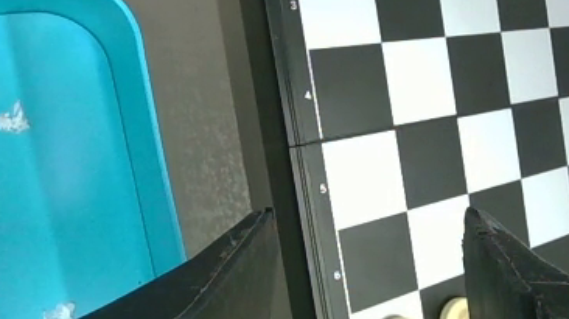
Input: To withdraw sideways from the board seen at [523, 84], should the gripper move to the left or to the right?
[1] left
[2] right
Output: 1
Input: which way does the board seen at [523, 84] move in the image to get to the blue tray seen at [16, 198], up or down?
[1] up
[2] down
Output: 2
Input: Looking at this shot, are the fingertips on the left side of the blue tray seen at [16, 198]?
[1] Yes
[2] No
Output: 2
